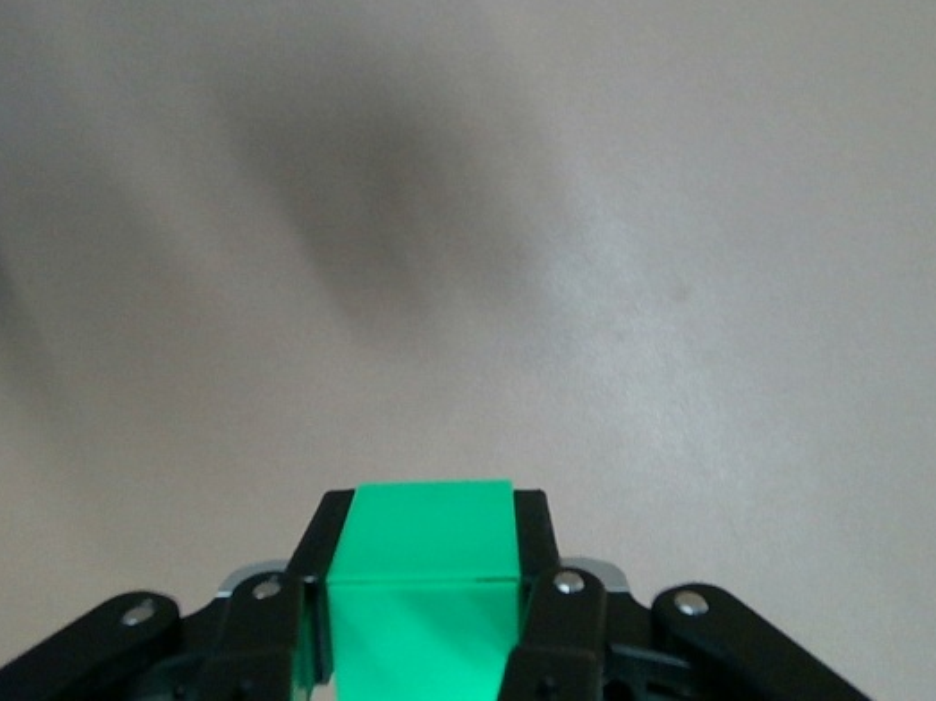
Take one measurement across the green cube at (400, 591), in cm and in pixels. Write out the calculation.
Real size ≈ 3.2 cm
Endpoints: (328, 591), (518, 591)
Apparent size = 518 - 328 = 190 px
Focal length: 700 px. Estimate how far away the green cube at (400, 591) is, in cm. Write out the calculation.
Depth = focal length * real size / apparent size = 700 * 3.2 / 190 = 11.8 cm
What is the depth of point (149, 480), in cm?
32.9
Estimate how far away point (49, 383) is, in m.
0.326
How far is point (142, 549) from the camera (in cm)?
33.3
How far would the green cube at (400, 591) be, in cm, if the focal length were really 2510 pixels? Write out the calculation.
Depth = focal length * real size / apparent size = 2510 * 3.2 / 190 = 42.3 cm
